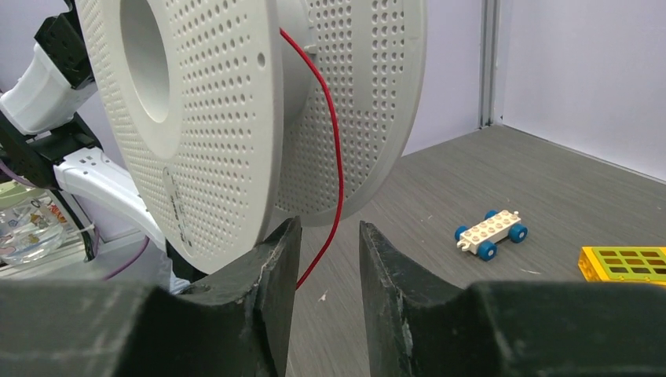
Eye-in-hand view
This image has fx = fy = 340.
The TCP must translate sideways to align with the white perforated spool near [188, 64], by 4.7 cm to the left.
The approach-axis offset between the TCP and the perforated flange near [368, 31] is 5.0 cm.
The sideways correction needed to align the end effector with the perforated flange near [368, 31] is 1.6 cm to the right.
